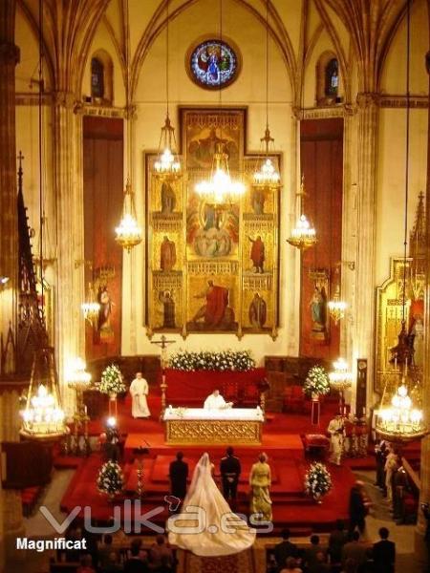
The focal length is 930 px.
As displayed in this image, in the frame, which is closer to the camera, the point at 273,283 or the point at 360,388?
the point at 360,388

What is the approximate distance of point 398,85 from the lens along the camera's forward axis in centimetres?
2375

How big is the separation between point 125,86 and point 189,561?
15.4 meters

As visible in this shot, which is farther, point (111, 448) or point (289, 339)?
point (289, 339)

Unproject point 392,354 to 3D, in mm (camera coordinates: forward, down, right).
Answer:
(23000, 1689, 4382)

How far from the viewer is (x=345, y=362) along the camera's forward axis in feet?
81.8

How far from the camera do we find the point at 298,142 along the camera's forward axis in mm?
27594

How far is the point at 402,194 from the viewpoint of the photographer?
936 inches

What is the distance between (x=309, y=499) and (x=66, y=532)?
19.3 ft

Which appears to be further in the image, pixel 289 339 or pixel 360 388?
pixel 289 339

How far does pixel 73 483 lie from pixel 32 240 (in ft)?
21.3

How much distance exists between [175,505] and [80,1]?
507 inches

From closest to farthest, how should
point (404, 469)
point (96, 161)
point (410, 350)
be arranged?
point (410, 350), point (404, 469), point (96, 161)

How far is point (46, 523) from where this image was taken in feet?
61.4

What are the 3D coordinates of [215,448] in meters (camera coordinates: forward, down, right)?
(22.38, 3.90, 0.01)

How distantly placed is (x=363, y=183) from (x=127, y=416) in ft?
29.0

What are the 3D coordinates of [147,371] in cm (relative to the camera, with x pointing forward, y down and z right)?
(2805, 258, -203)

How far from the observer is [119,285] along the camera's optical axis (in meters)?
27.6

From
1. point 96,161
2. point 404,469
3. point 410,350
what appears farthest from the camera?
point 96,161

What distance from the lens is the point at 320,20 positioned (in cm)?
2652

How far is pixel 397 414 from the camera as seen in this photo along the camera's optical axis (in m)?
14.7

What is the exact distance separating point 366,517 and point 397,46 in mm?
11788

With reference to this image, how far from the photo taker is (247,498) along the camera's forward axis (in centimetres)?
1942
